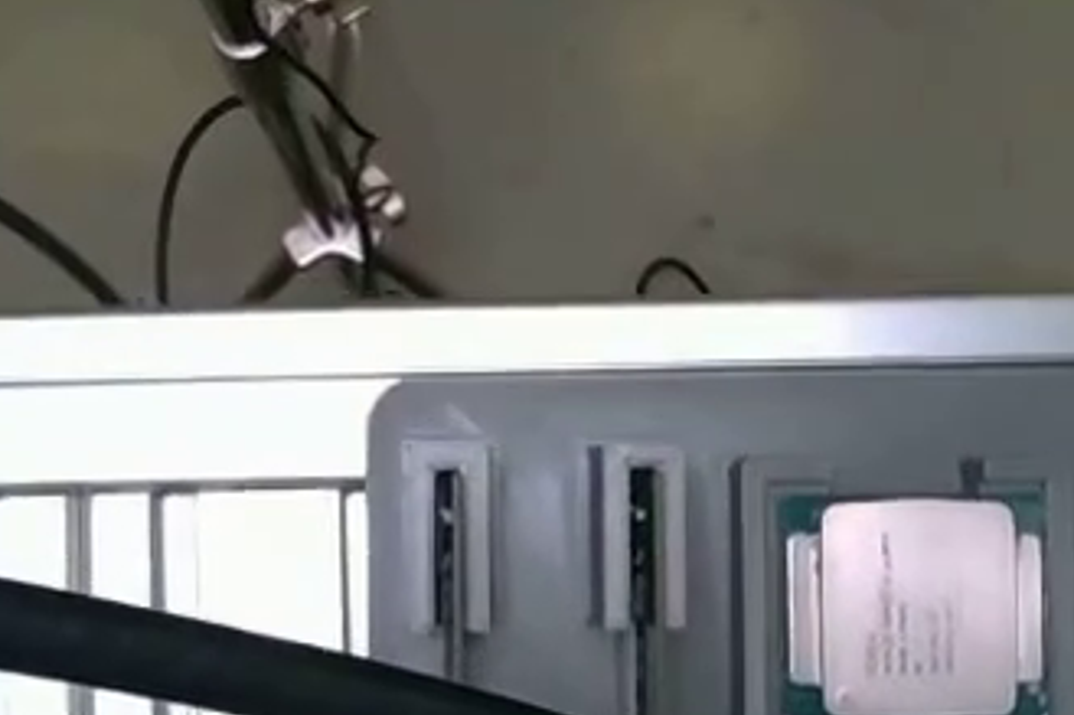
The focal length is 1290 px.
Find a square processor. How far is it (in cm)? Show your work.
Location: (915, 592)
Edge pixels: (788, 610), (1039, 610)
Apparent size = 1039 − 788 = 251 px
Physical size ≈ 4.9 cm
Depth = focal length × physical size / apparent size = 1290 × 4.9 / 251 = 25.2 cm
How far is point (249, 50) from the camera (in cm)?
44.9
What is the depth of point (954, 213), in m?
1.141
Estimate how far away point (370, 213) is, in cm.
74.2
